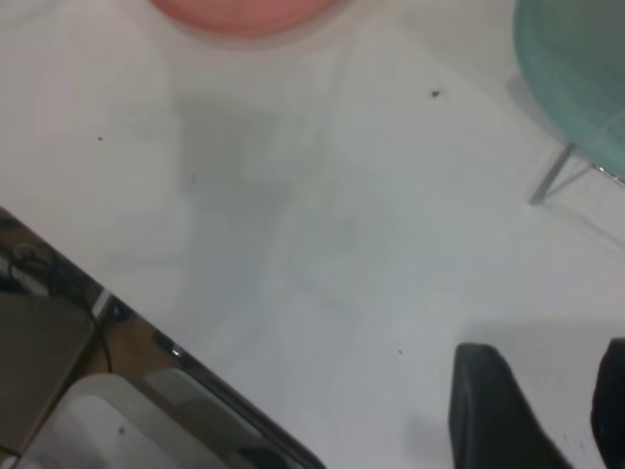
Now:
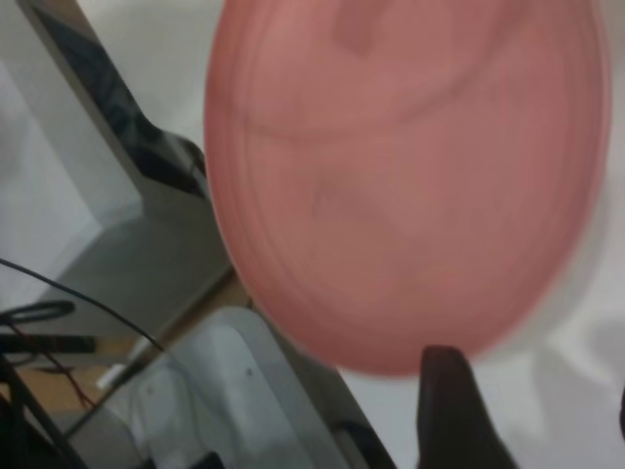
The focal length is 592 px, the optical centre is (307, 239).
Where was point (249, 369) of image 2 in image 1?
[121, 428]
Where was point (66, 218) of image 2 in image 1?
out of view
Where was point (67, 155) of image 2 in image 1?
out of view
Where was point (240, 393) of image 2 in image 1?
[119, 455]
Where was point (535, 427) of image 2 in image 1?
[353, 331]
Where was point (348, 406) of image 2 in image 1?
[231, 434]
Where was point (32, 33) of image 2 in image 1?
out of view
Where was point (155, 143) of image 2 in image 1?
out of view
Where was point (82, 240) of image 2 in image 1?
out of view
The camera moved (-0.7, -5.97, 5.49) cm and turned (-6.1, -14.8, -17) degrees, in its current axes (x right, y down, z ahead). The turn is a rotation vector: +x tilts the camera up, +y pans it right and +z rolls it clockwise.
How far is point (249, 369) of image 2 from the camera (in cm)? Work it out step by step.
Match in image 1: (121, 428)
Lens distortion: small
With the camera's turn undone = (121, 428) rotated by (6.1, 14.8, 17) degrees = (246, 317)
Shift in y = 317 - 369 = -52 px
Pixels from centre = 317 - 239 = 78 px
Depth = (focal length * move down - pixels from centre * move ahead) / shift = (592 * (-5.97) - 78 * 5.49) / (-52) = (-3534.24 - 428.22) / (-52) = -3962.46 / (-52) = 76.2 cm
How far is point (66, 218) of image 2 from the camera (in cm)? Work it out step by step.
Match in image 1: out of view, so can't triangulate
Estimated depth: about 108.9 cm
